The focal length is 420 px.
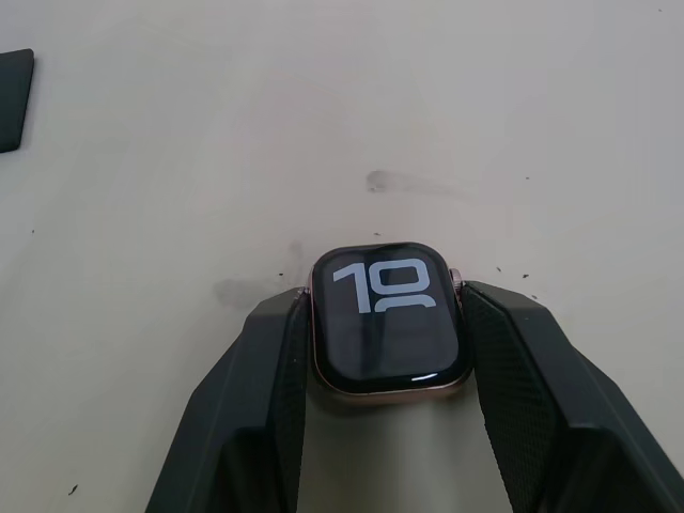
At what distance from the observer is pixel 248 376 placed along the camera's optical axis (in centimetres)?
6.4

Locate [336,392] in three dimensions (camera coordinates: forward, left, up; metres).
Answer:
(0.088, 0.001, -0.029)

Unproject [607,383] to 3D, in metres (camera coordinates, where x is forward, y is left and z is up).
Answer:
(0.063, -0.040, -0.020)

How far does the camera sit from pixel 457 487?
84 mm

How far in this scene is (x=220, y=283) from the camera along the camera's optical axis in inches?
4.43

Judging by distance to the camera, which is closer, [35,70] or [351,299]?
[351,299]

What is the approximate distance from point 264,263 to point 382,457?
0.06m

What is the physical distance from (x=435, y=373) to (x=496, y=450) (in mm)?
18

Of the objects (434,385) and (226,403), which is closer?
(226,403)

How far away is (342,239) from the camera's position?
0.386ft

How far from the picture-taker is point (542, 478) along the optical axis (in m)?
0.06

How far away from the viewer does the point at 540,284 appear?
0.11 metres

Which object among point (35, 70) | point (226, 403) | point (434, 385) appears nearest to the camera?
point (226, 403)

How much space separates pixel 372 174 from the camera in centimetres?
12.9

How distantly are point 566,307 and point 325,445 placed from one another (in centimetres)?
6.7

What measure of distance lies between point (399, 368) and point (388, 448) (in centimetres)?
1.9

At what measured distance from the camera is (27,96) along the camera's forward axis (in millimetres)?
156

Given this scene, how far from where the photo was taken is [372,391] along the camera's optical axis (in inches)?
3.39

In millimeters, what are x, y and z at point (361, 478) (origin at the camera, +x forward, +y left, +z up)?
(87, -4, -47)

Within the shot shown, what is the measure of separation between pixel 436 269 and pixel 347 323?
0.082ft

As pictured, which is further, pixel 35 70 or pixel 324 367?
pixel 35 70

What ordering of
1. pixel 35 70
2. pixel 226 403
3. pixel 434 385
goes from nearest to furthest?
1. pixel 226 403
2. pixel 434 385
3. pixel 35 70

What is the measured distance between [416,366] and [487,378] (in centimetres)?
1.4
